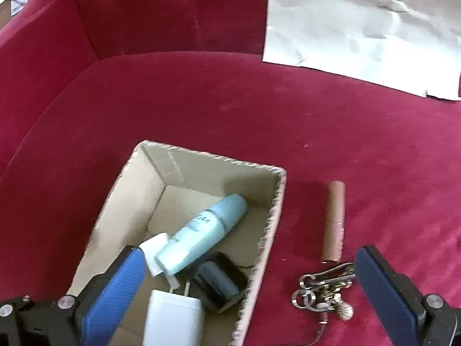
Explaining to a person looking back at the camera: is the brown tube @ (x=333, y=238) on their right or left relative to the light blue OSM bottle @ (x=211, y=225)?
left

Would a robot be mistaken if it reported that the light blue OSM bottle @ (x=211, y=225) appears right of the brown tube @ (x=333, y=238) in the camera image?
yes

